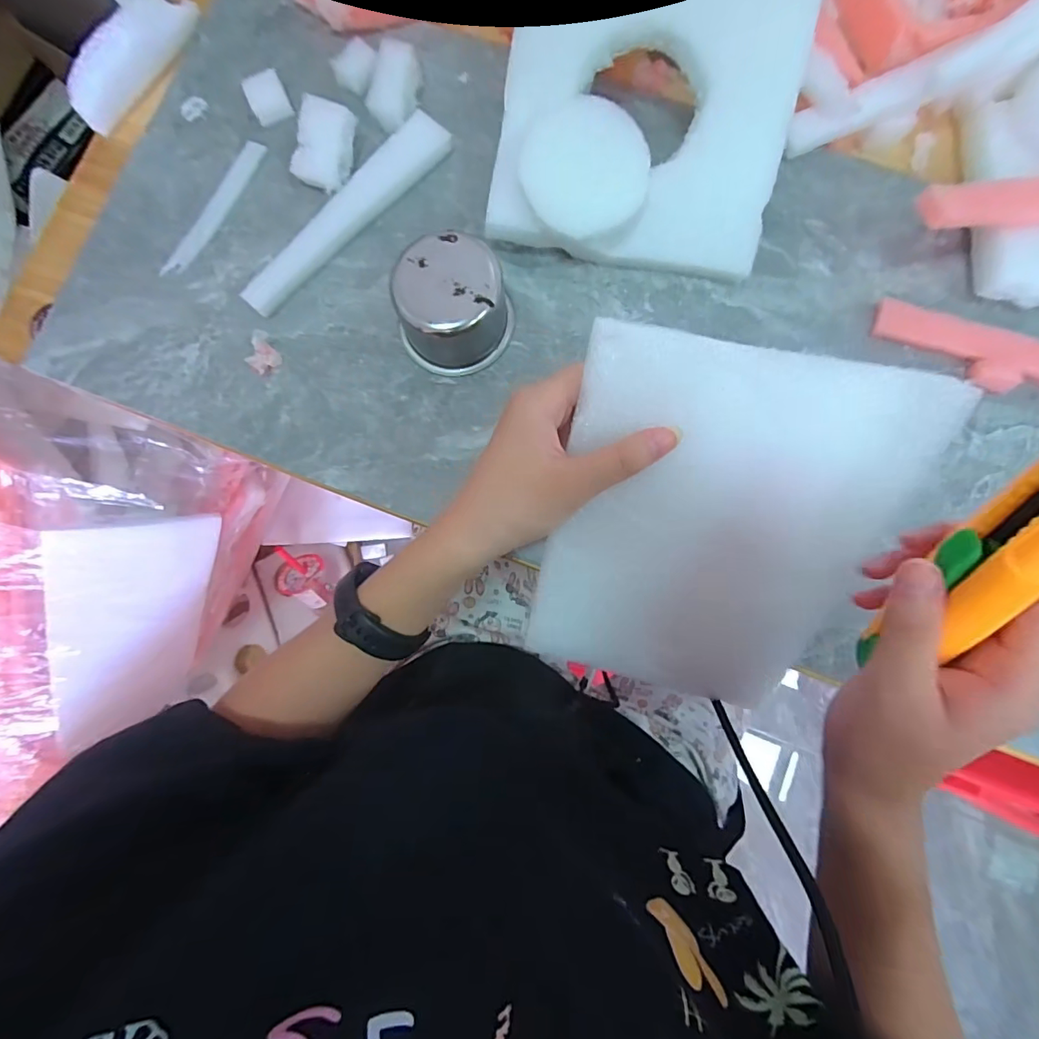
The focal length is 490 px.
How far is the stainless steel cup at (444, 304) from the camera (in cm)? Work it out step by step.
Opposite edges: (450, 231), (450, 377)
True span ~ 9.4 cm
Apparent span = 377 - 231 = 146 px
Distance from the camera = focal length * true span / apparent span = 490 * 9.4 / 146 = 31.5 cm
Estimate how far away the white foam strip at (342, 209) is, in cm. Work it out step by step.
Opposite edges: (253, 309), (439, 123)
True span ~ 18.2 cm
Apparent span = sqrt((439 - 253)**2 + (309 - 123)**2) = 263 px
Distance from the camera = focal length * true span / apparent span = 490 * 18.2 / 263 = 33.9 cm
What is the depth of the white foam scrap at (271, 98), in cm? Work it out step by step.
Opposite edges: (255, 74), (277, 123)
True span ~ 4.0 cm
Apparent span = sqrt((277 - 255)**2 + (123 - 74)**2) = 54 px
Distance from the camera = focal length * true span / apparent span = 490 * 4.0 / 54 = 36.3 cm
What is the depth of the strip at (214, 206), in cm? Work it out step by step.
Opposite edges: (260, 144), (173, 273)
True span ~ 11.2 cm
Apparent span = sqrt((260 - 173)**2 + (273 - 144)**2) = 156 px
Distance from the camera = focal length * true span / apparent span = 490 * 11.2 / 156 = 35.2 cm
